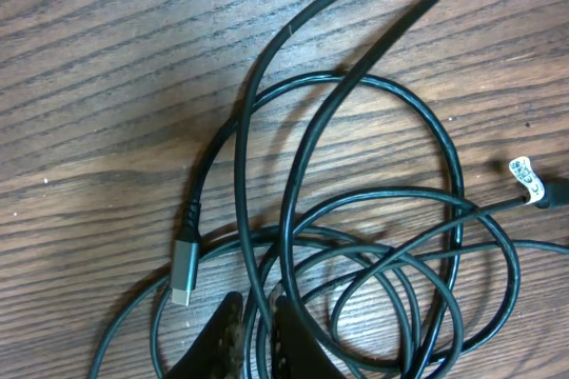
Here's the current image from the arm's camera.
Tell me the horizontal and vertical moves to align the end effector with the white printed label.
10.8 centimeters right and 2.0 centimeters up in the gripper's frame.

What is the projected distance from the fingertips to the white printed label along the approach direction?
6.1 centimeters more.

